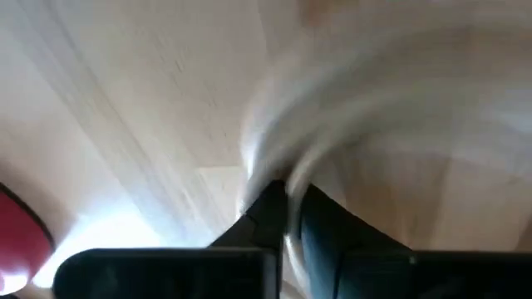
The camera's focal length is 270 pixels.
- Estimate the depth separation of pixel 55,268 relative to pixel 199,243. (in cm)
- 5.3 cm
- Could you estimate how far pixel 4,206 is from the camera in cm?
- 15.7 cm
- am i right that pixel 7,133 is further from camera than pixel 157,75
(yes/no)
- yes
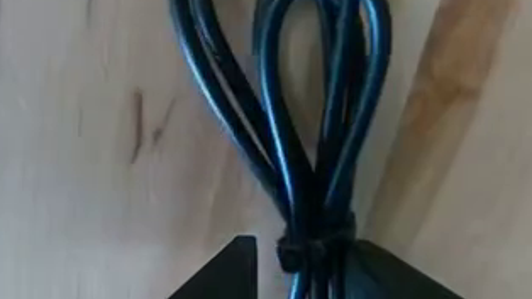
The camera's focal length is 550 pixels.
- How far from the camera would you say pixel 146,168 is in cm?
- 11.6 cm
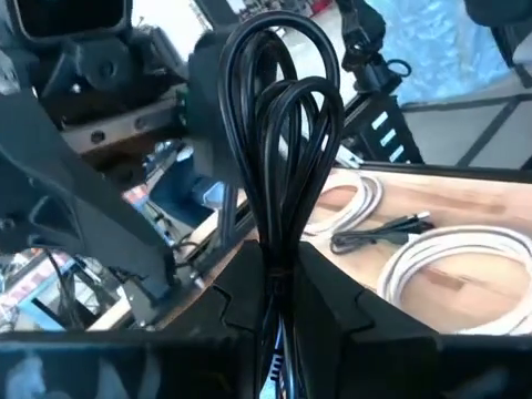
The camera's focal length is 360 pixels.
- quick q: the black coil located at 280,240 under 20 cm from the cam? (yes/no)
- yes
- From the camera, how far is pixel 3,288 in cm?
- 148.8 cm
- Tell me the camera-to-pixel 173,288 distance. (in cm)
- 61.1 cm
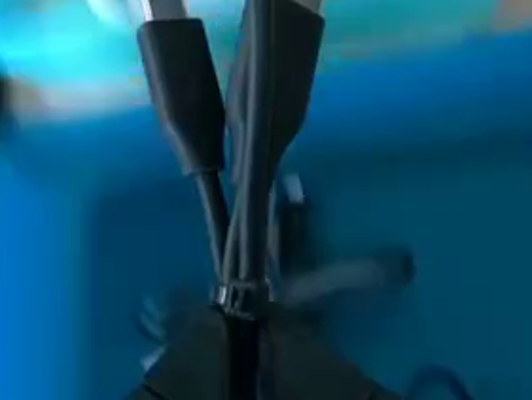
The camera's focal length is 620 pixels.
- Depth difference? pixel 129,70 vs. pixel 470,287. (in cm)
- 4.6 cm
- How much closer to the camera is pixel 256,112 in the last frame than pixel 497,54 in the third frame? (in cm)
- 211.7 cm
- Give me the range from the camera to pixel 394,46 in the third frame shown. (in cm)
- 254.4 cm
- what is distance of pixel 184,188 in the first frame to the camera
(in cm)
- 13.4 cm
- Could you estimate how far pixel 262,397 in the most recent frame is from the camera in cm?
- 8.9 cm
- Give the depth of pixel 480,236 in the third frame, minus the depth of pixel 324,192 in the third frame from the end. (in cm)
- 25.2 cm
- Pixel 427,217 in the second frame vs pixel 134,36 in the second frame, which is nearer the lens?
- pixel 134,36 in the second frame
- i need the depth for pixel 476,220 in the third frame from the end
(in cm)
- 13.8 cm
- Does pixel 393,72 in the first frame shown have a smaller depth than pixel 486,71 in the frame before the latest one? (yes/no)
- yes
